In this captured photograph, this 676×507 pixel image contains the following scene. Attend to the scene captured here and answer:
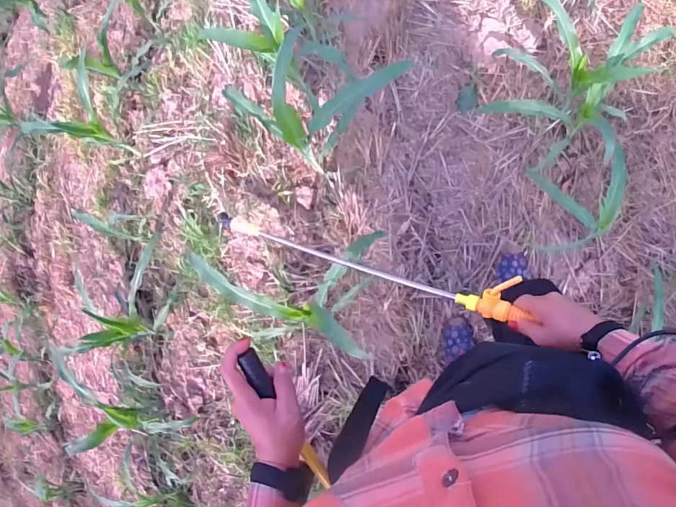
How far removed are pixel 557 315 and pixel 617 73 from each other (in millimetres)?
696

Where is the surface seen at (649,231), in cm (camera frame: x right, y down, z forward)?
(84.0, -4.8, 98.8)

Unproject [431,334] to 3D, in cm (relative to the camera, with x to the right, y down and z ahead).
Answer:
(24.7, 22.2, 117.5)

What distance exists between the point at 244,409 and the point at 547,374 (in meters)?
0.29

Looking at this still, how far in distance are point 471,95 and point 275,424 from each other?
42.50 inches

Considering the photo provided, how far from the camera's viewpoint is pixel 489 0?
1.16 metres

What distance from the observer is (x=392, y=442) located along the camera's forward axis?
1.103ft

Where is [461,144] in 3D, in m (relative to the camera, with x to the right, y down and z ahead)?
(0.340, -0.307, 1.181)

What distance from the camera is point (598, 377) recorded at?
0.33 m

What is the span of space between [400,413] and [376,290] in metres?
0.79

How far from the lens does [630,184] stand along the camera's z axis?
39.59 inches

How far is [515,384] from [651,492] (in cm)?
18.2

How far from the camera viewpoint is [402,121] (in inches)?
45.62

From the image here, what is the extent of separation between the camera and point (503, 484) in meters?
0.21

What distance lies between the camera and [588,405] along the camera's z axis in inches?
12.80

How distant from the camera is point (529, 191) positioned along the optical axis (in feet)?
3.68

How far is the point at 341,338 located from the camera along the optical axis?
2.893 feet
